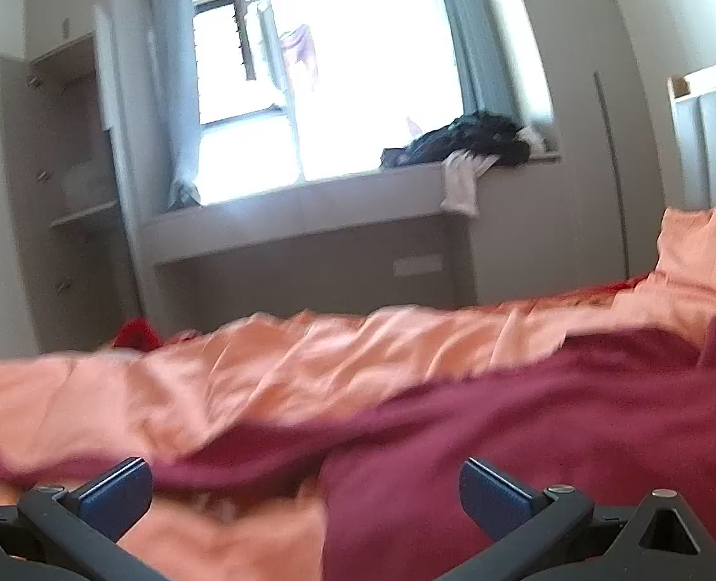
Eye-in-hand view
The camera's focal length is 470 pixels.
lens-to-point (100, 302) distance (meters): 2.30
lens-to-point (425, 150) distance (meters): 1.96
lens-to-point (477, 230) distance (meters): 1.91
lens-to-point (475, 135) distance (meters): 1.88
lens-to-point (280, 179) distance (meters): 2.60
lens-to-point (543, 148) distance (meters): 1.94
